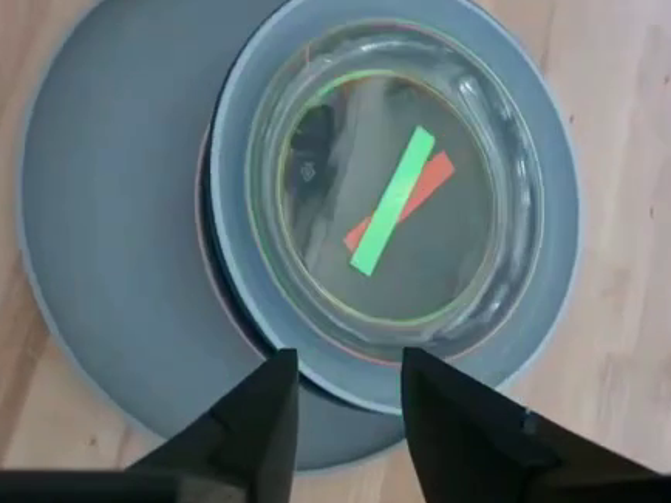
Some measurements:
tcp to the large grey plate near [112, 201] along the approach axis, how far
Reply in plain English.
Approx. 12.1 cm.
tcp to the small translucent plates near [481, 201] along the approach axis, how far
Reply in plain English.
Approx. 15.3 cm.
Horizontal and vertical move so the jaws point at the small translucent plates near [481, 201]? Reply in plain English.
8.1 cm to the right and 0.5 cm up.
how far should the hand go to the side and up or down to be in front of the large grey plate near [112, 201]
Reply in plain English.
Adjust 9.2 cm to the left and 1.1 cm up.
